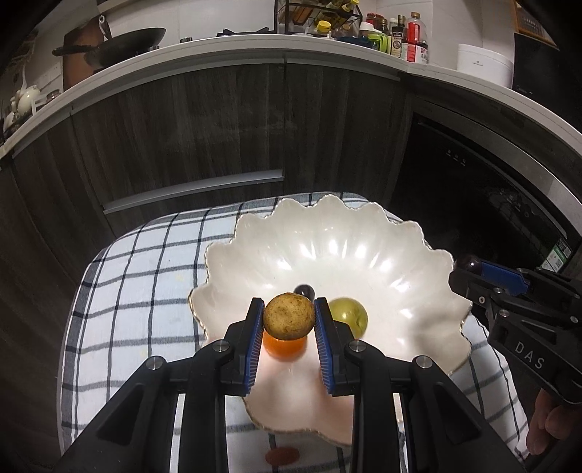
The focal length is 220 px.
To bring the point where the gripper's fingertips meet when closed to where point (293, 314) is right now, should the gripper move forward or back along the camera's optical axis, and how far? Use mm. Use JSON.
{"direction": "back", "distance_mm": 26}

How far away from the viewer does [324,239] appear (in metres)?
0.304

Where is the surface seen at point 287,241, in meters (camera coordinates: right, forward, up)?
(-0.001, 0.294, 0.008)

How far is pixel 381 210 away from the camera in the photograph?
0.929 ft

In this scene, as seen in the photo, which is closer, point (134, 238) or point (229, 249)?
point (229, 249)

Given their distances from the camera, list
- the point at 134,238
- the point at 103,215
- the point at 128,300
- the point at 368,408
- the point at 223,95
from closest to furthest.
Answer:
the point at 368,408, the point at 128,300, the point at 134,238, the point at 223,95, the point at 103,215

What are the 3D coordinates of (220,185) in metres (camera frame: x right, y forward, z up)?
(-0.190, 0.597, 0.177)

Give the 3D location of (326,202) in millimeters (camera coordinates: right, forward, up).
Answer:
(53, 299, 61)

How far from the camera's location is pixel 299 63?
41.2 centimetres

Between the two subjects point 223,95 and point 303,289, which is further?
point 223,95

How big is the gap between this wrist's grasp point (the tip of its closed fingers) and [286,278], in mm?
149

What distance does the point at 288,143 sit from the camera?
22.33 inches

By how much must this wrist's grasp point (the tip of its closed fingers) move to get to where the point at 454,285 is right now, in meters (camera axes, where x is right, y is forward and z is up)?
(0.124, 0.001, 0.006)

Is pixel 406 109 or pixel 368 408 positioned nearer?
pixel 368 408

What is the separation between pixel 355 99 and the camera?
0.507 m

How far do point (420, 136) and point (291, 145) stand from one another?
0.393 m

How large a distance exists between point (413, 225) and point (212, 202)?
548mm

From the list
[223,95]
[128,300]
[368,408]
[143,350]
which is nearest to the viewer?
[368,408]

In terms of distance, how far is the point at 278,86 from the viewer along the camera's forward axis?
1.472 feet

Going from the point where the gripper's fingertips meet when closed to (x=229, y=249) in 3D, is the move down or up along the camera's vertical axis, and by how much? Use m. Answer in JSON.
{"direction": "up", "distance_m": 0.033}

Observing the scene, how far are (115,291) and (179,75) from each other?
18.76 inches

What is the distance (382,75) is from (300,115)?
0.289 m

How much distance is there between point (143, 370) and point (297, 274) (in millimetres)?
236

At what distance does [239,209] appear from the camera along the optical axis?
38.3 centimetres

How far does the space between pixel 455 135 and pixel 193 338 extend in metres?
0.691

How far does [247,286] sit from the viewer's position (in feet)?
0.829

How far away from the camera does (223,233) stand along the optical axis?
0.340m
